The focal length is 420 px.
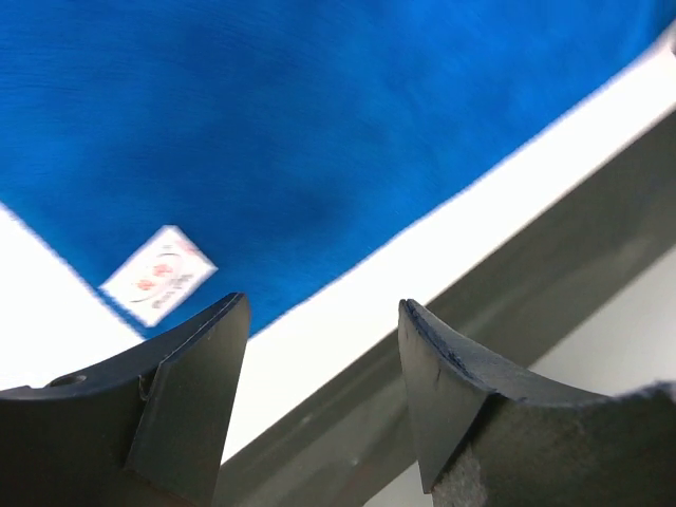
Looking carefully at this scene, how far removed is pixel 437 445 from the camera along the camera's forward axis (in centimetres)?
9.0

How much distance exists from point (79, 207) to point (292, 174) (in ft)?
0.250

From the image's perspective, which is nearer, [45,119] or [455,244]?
[45,119]

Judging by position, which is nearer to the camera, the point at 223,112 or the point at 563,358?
the point at 223,112

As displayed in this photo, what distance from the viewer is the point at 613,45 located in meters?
0.207

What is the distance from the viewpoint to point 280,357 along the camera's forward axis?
8.43 inches

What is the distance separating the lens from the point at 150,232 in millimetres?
155

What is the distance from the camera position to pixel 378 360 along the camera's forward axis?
245 mm

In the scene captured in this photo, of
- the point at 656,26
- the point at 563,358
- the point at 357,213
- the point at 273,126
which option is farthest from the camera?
the point at 563,358

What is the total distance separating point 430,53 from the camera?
0.547ft

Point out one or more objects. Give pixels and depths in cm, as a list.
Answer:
- small white care label (160, 275): 16.6 cm

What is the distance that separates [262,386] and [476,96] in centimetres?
17.6

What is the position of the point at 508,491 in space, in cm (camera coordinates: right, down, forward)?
(2.5, 3.4, 6.0)

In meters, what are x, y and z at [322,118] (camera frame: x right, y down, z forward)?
(-0.005, -0.054, 0.160)

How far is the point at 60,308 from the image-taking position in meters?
0.158

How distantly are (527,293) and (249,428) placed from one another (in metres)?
0.194

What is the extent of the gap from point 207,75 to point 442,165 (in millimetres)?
112

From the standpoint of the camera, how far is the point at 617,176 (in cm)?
26.0
